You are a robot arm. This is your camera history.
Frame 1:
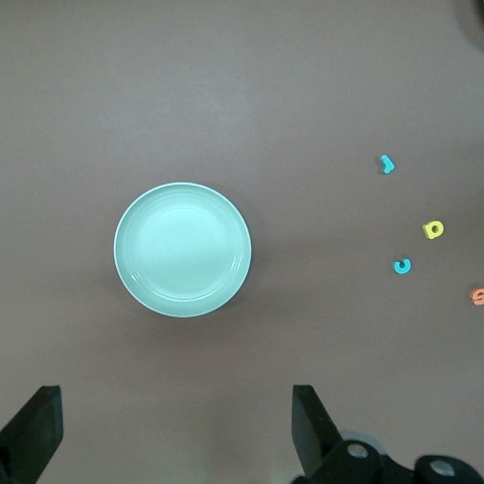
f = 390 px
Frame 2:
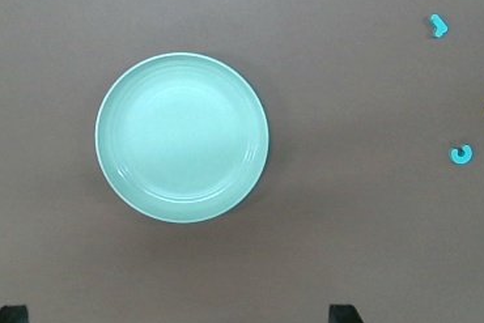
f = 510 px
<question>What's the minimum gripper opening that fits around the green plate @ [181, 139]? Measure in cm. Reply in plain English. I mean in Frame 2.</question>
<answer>19.9 cm wide.</answer>
